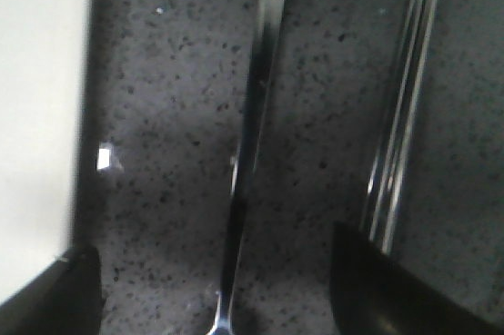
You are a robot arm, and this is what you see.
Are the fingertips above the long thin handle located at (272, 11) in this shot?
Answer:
No.
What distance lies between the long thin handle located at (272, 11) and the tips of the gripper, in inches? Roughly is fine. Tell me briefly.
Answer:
Around 3 inches to the long thin handle located at (272, 11).
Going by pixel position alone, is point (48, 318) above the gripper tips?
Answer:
No.
